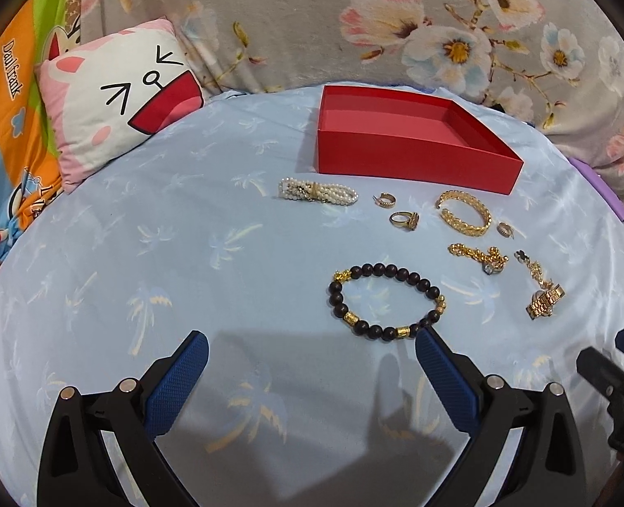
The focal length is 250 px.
- I want to know how far the point at (259, 203) is from the point at (480, 255). (Unit: cm) Just the number.
= 19.3
- How far does the point at (480, 255) lie from the point of view of this shot in cm? Just the number.
= 17.0
- In this picture, how far from the camera is the point at (215, 77) in cm? Just the number.
= 47.9
- Is the point at (505, 328) nearer the camera than the point at (336, 174) is? Return a boolean.
= true
- the camera and the point at (112, 192) more than 12 centimeters apart? Return a boolean.
= true
- 9.3 centimeters — is the point at (259, 203) closer than that to the camera? Return a boolean.
= false
- Distance of the point at (229, 158) from the lens in cm? Just the number.
= 28.8
